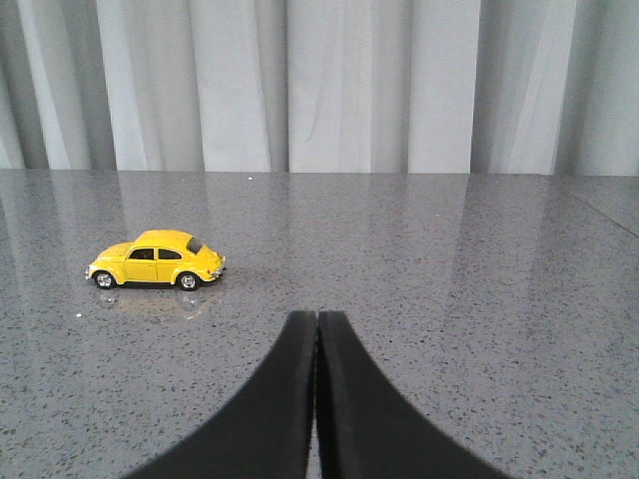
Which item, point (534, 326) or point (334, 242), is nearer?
point (534, 326)

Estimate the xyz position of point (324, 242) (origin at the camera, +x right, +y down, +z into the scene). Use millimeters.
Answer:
(9, 15, 499)

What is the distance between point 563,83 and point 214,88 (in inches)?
19.77

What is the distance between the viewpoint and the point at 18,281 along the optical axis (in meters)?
0.419

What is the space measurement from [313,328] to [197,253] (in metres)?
0.319

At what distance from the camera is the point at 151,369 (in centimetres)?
30.9

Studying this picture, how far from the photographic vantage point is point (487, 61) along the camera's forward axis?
726mm

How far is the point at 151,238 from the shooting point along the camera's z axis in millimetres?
408

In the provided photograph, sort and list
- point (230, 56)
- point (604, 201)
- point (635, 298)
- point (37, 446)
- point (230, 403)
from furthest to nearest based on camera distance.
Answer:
1. point (230, 56)
2. point (604, 201)
3. point (635, 298)
4. point (37, 446)
5. point (230, 403)

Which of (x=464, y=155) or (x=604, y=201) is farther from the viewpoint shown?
(x=464, y=155)

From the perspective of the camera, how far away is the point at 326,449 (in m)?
0.077

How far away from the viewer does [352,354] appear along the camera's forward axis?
0.298ft

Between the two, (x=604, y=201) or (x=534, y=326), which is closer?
(x=534, y=326)

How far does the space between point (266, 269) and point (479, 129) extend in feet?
1.566

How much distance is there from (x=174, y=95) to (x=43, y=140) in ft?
0.733

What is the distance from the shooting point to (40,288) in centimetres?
40.8

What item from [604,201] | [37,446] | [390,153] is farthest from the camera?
[390,153]

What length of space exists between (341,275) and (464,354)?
0.135 m

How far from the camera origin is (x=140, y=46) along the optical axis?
2.328ft

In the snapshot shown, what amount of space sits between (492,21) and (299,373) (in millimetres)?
744

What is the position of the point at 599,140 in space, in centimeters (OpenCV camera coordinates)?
(42.3, -13.1, 74.0)

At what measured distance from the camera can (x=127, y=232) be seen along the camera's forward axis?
0.526m

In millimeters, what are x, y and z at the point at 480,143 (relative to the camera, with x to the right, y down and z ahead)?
(256, -132, 769)
